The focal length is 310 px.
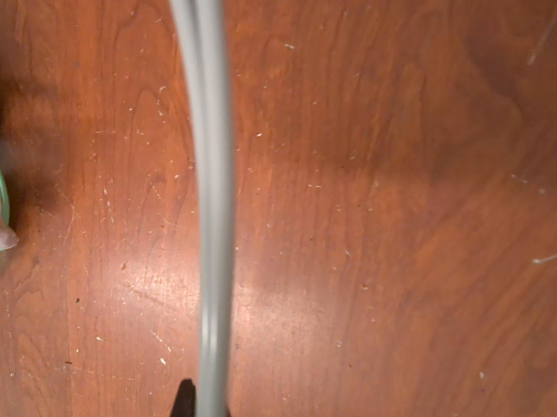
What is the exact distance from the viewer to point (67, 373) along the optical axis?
0.230 meters

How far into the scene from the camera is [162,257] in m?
0.198

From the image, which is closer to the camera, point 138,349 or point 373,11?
point 373,11

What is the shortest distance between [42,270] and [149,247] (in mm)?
105

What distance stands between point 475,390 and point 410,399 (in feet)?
0.097

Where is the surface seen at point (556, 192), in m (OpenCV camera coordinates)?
(0.113, -0.006, 0.169)

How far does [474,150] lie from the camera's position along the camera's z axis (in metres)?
0.169

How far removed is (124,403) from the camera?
0.226 meters

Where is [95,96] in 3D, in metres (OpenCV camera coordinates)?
(-0.118, -0.069, 0.184)

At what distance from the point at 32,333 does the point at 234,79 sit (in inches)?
10.18

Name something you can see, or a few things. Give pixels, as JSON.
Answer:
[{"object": "cable", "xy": [209, 186]}]

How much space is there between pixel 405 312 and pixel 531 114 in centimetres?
9.8

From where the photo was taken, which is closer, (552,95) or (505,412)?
(552,95)

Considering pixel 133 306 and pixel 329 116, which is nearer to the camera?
pixel 329 116

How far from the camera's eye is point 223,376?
0.075m

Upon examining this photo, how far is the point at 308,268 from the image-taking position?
0.187 metres

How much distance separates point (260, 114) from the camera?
175mm

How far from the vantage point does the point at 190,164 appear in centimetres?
18.5
